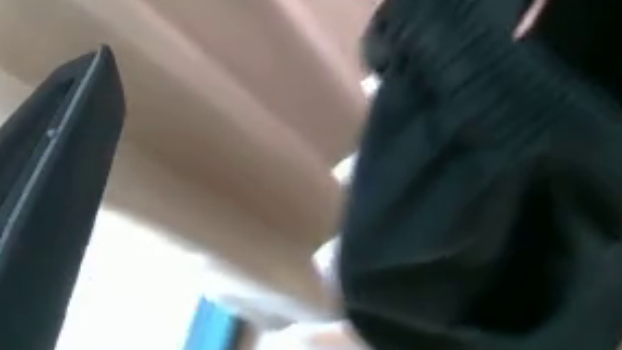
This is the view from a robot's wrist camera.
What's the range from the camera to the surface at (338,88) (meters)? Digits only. 1.23
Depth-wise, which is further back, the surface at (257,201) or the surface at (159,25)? surface at (257,201)
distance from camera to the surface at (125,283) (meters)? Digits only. 1.26
